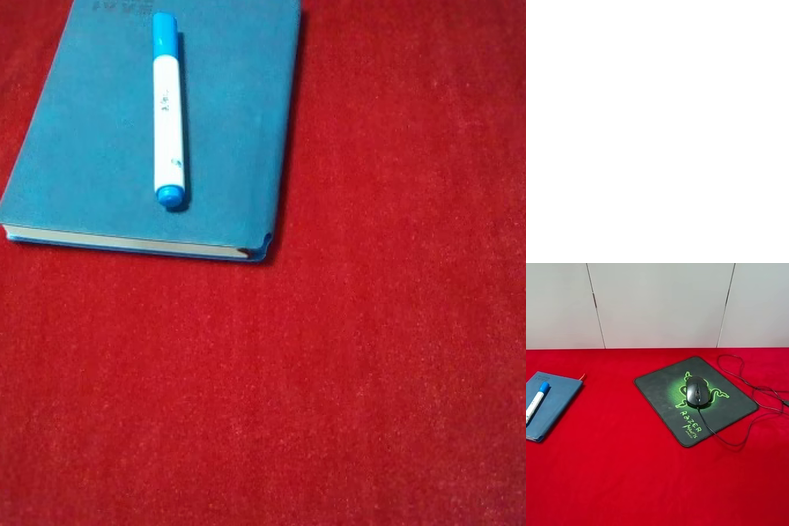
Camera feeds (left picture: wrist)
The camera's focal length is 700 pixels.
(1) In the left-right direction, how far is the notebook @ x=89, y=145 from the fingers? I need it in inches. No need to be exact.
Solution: Left by 3 in.
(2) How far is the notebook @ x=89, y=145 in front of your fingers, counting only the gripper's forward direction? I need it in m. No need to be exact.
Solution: 0.30 m.
